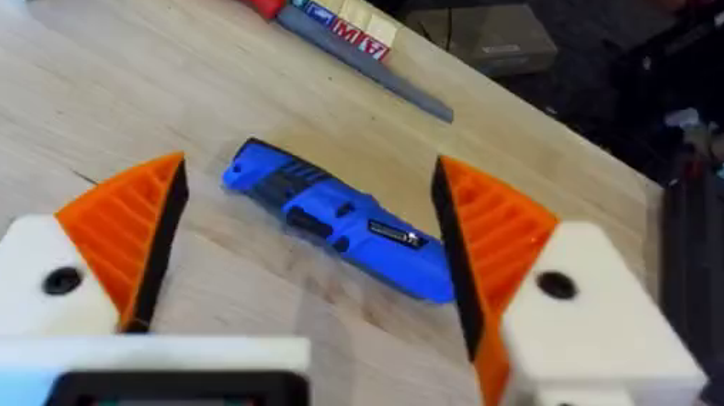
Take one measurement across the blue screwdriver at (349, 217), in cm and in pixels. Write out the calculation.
Physical span ≈ 4.9 cm
Edge pixels: (331, 250), (363, 193)
Apparent span = √((363 − 331)² + (250 − 193)²) = 65 px
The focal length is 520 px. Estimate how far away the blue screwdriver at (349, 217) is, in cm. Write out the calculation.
Depth = focal length × physical span ÷ apparent span = 520 × 4.9 ÷ 65 = 39.2 cm
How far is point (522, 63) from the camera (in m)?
2.045
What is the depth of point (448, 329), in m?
0.413
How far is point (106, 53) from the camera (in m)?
0.401
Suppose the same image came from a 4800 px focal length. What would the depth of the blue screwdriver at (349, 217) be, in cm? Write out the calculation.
Depth = focal length × physical span ÷ apparent span = 4800 × 4.9 ÷ 65 = 361.8 cm
